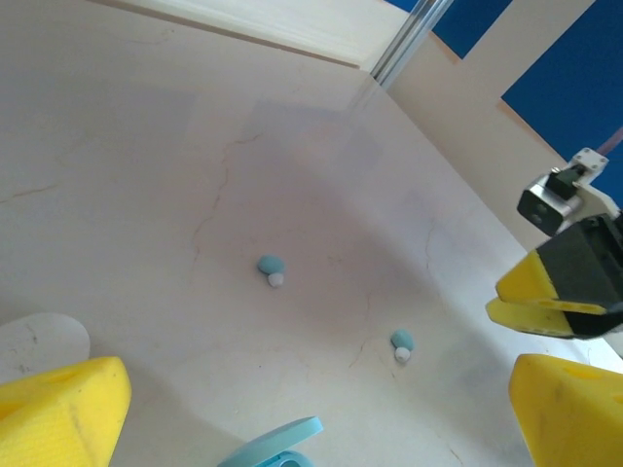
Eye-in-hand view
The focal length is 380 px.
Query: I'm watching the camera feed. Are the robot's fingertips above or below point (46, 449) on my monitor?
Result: above
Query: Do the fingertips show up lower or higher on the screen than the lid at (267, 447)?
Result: higher
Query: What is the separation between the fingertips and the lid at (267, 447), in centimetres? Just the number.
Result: 11.3
